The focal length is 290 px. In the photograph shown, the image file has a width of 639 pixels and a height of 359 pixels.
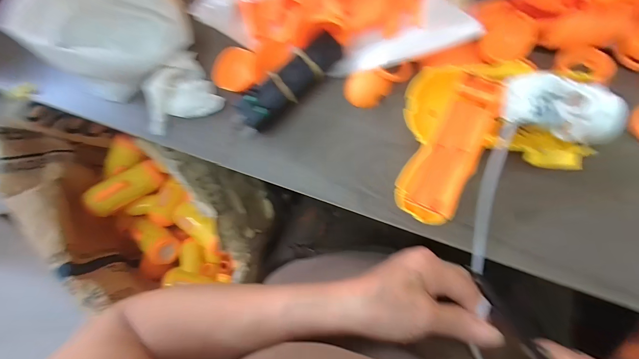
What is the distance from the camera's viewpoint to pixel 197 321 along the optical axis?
0.730 feet

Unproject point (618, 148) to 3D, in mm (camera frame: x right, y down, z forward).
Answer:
(242, -25, 231)

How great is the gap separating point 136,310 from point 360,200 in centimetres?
20.4

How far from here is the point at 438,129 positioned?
22.7 cm

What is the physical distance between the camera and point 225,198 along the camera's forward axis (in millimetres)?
381

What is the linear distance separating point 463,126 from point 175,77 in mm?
268

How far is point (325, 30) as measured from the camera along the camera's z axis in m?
0.259

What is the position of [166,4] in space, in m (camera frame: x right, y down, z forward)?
(-0.142, -0.162, 0.265)

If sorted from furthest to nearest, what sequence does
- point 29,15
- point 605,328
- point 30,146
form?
1. point 30,146
2. point 605,328
3. point 29,15

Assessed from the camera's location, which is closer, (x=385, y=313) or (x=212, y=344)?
(x=385, y=313)

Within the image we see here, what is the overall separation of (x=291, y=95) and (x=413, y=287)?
0.605 feet

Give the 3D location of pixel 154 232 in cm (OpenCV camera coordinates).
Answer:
(-32.6, 10.6, 56.6)

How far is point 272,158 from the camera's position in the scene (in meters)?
0.269

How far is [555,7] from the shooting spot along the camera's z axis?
0.221 m

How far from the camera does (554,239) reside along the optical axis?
0.759ft

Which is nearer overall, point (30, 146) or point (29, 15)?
point (29, 15)

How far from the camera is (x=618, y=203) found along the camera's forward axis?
22.8 cm

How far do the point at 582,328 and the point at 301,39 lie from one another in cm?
61.2

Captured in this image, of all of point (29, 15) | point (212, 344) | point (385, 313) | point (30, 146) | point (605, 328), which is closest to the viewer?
point (385, 313)

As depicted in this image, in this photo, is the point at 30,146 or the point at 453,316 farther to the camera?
the point at 30,146

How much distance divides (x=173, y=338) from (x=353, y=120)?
0.761 feet

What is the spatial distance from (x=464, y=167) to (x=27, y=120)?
60.9 centimetres

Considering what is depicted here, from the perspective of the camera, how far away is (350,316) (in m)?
0.198
